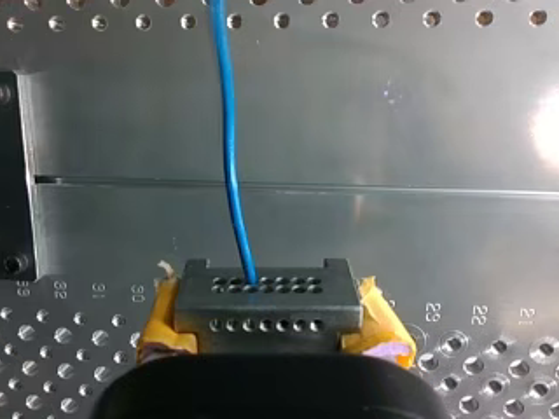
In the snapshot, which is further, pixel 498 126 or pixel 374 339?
pixel 498 126

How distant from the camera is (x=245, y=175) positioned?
0.777 feet

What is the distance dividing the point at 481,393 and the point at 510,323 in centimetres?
3.7

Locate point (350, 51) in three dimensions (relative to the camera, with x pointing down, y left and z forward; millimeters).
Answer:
(-65, -29, 222)

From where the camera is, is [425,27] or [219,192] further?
[219,192]

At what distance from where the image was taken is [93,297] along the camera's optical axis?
0.844ft

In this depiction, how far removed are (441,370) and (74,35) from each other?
225mm

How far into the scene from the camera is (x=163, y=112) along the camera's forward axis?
235 millimetres

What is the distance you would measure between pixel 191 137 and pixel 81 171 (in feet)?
0.185

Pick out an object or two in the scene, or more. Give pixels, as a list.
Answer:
- thin blue cable [229, 149]

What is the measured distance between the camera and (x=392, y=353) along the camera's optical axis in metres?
0.114

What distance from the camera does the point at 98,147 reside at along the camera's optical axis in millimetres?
241

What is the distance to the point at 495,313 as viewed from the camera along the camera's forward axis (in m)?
0.238

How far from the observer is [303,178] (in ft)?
0.769

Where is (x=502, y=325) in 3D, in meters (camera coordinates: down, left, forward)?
(0.052, -0.099, 0.239)

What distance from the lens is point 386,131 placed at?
0.744ft

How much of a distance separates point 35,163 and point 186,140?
0.244 ft

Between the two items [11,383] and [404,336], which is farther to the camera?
[11,383]
